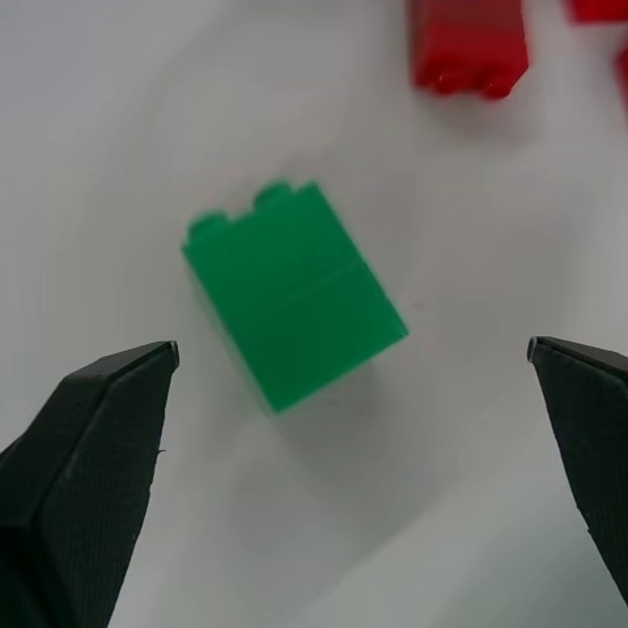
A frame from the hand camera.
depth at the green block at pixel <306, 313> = 0.111 m
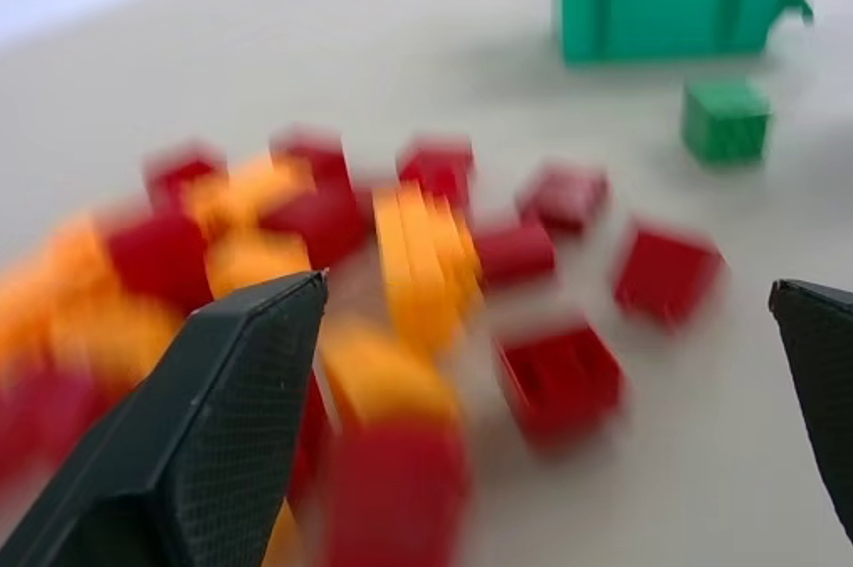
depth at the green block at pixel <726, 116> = 0.316 m
